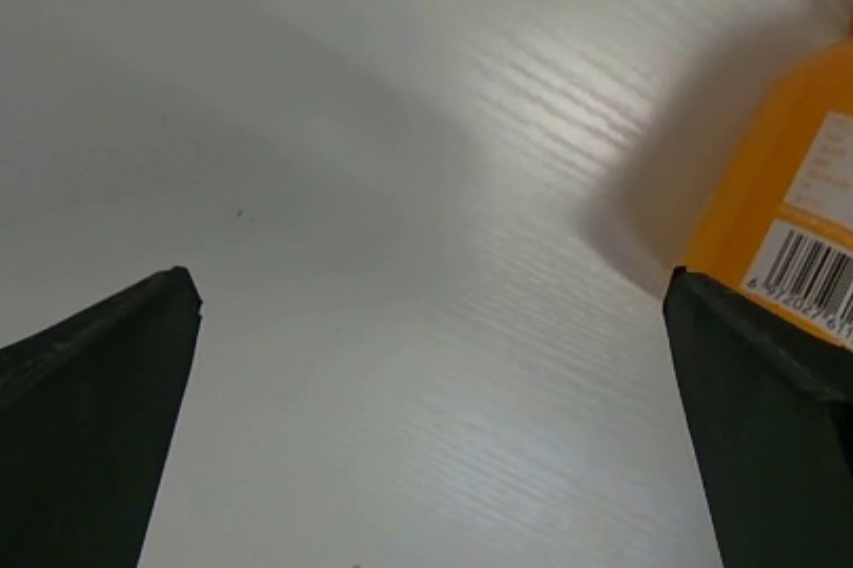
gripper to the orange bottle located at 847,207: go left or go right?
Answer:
Right.
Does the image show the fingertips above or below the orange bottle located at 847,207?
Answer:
Below.
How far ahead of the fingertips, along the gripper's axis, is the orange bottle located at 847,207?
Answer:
0.040 m.
